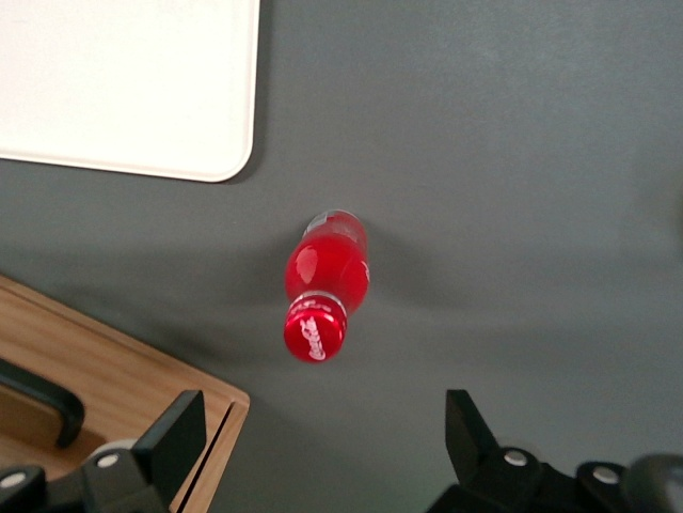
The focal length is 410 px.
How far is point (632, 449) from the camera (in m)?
0.409
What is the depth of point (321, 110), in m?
0.325
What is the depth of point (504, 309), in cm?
36.9
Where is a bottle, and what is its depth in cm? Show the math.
Location: (326, 273)
Edge pixels: (285, 285), (367, 286)
Apparent span = √((367 − 285)² + (286 − 285)²) = 82 px
Physical span ≈ 4.7 cm
Depth = focal length × physical span / apparent span = 410 × 4.7 / 82 = 23.5 cm
